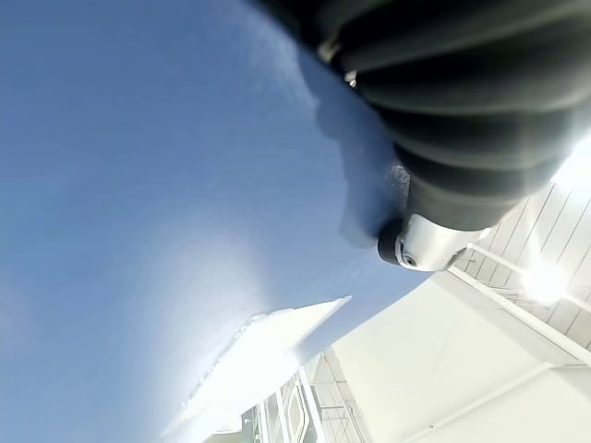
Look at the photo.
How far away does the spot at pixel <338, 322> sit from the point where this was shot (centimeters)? 18 centimeters.
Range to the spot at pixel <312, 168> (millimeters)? 84 millimeters.
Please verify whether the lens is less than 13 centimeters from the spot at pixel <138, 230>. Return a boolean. True
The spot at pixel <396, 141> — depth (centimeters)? 8 centimeters.
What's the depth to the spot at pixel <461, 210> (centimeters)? 8 centimeters.
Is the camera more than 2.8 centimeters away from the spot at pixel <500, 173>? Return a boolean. True
